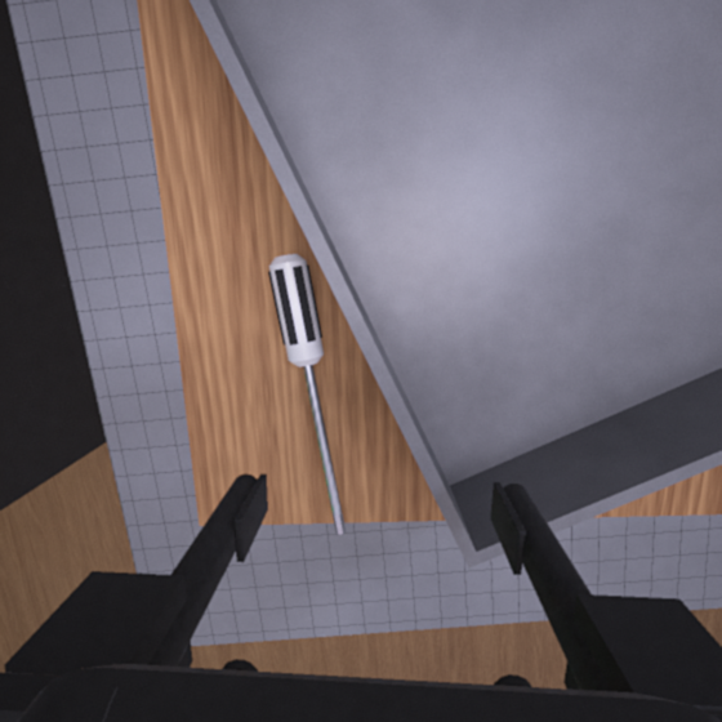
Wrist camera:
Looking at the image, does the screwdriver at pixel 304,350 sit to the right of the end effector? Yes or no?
no
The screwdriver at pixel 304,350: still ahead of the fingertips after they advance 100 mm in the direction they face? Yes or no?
no
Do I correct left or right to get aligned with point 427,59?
right
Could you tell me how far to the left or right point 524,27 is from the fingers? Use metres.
0.053 m right
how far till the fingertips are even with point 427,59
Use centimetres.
about 7.0 cm
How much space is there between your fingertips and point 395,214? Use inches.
about 4.4 in
